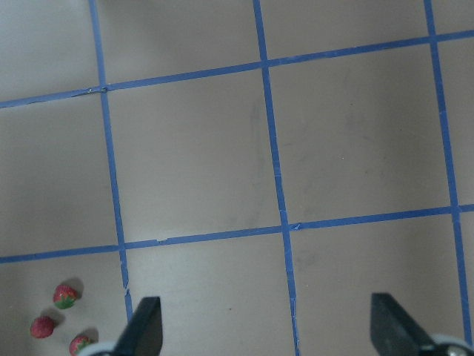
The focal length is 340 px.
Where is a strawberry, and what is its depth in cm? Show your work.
Pixel: (64, 297)
Opposite edges: (65, 285), (65, 308)
Apparent size = 308 - 285 = 23 px
Physical size: about 3.2 cm
Depth = focal length * physical size / apparent size = 340 * 3.2 / 23 = 47.3 cm
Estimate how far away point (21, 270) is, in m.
0.525
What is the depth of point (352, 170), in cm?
48.6
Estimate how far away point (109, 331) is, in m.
0.519
